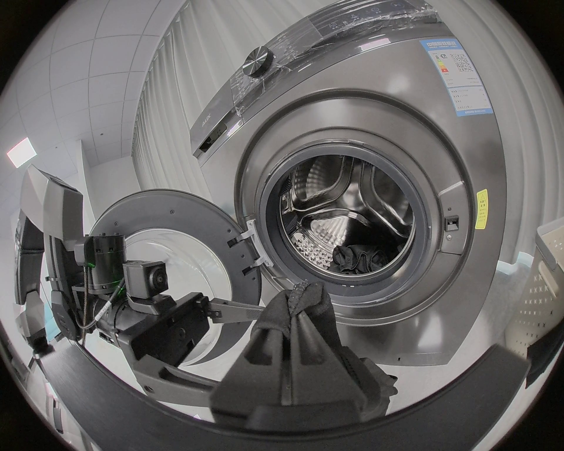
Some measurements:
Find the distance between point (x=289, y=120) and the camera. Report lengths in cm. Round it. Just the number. 22
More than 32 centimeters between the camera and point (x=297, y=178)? yes
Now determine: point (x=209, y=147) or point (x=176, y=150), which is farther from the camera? point (x=176, y=150)
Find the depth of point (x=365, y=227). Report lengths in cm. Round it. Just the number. 49
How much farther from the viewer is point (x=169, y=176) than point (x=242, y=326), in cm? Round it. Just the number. 110
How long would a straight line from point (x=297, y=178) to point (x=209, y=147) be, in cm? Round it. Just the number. 35
